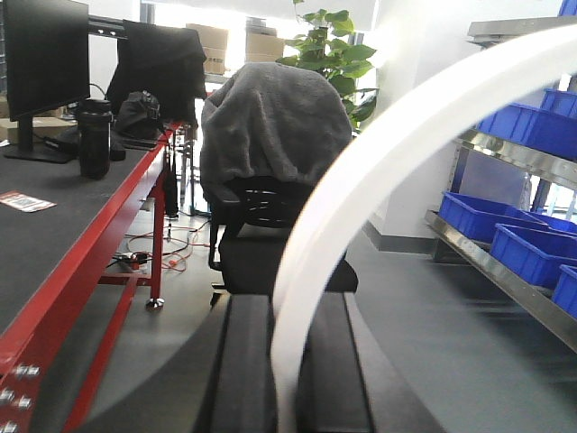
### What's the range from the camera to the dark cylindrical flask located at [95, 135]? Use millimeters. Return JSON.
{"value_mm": 1172}

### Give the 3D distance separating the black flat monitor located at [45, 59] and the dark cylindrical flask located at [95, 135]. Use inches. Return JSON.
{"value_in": 11.0}

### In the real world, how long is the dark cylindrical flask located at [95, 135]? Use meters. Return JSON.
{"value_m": 0.210}

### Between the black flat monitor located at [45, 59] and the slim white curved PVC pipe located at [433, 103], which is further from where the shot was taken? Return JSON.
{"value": "black flat monitor"}

